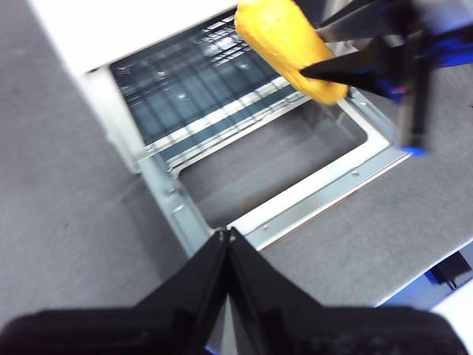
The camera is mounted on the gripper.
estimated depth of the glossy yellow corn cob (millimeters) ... 295
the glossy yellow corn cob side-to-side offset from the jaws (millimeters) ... right 36
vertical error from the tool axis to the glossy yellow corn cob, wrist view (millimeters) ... up 77
